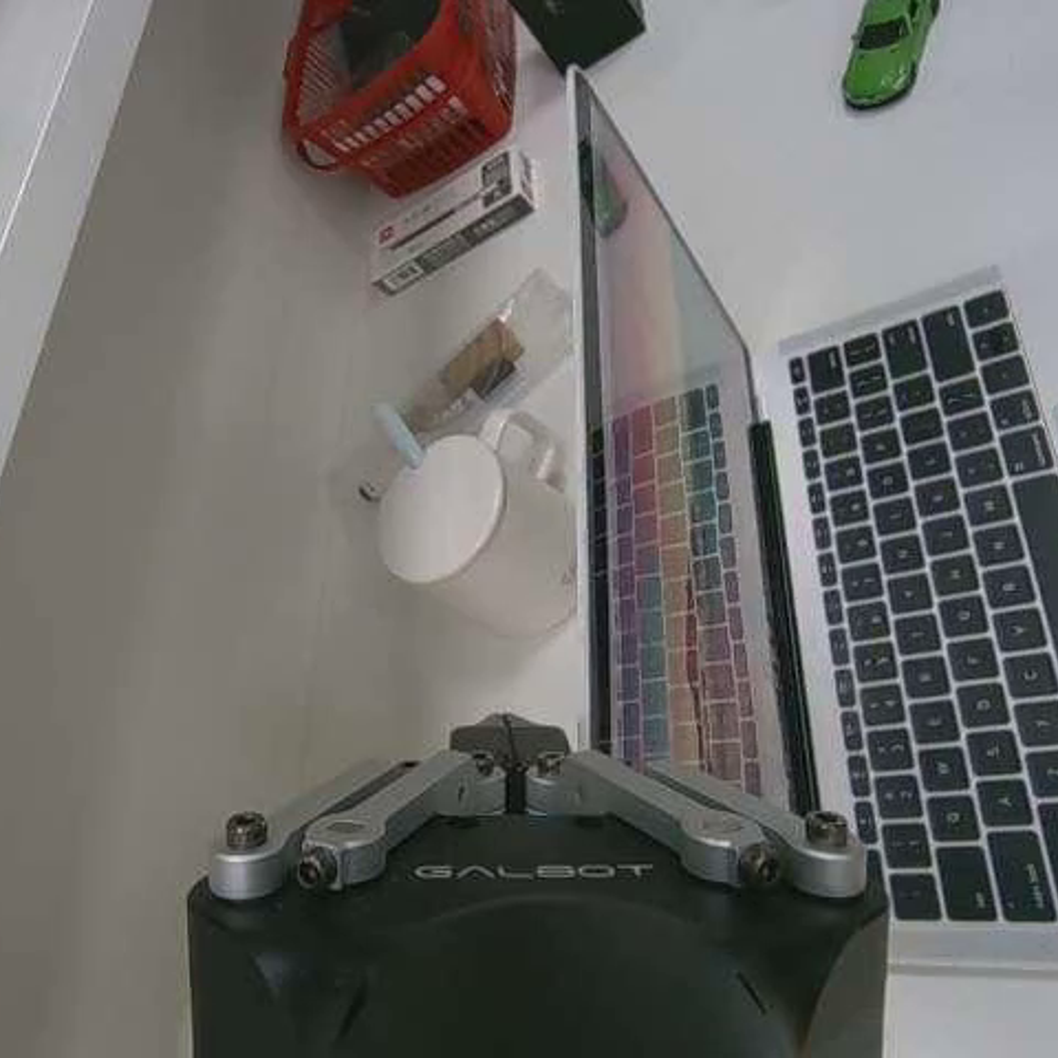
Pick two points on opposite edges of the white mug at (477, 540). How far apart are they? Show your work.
Actual span ≈ 9.5 cm
Edges: (477, 437), (477, 620)
Span in the image = 620 − 437 = 183 px
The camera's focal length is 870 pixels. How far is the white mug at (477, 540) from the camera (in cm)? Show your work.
Distance = focal length × actual span ÷ span in the image = 870 × 9.5 ÷ 183 = 45.2 cm
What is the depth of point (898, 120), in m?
0.474
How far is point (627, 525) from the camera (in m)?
0.258
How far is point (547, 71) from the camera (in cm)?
69.3
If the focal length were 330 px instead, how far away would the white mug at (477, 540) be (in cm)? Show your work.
Distance = focal length × actual span ÷ span in the image = 330 × 9.5 ÷ 183 = 17.1 cm
